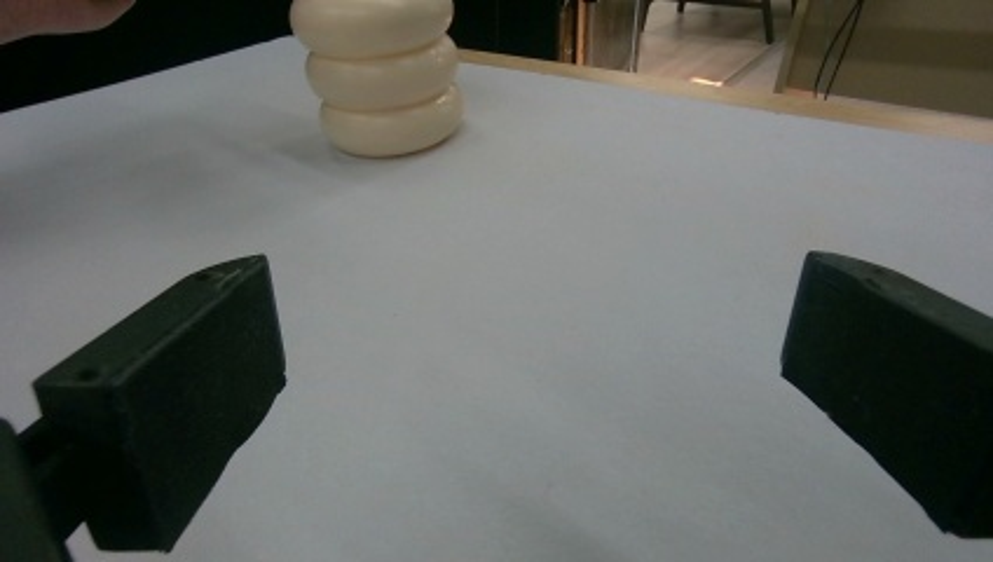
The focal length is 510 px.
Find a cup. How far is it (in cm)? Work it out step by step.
Position in the image: (378, 76)
Edges: (307, 78), (455, 78)
Apparent size = 455 - 307 = 148 px
True size ≈ 9.5 cm
Distance from the camera = focal length · true size / apparent size = 510 · 9.5 / 148 = 32.7 cm
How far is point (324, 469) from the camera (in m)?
0.163
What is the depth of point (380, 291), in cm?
23.4
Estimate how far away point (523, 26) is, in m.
1.477
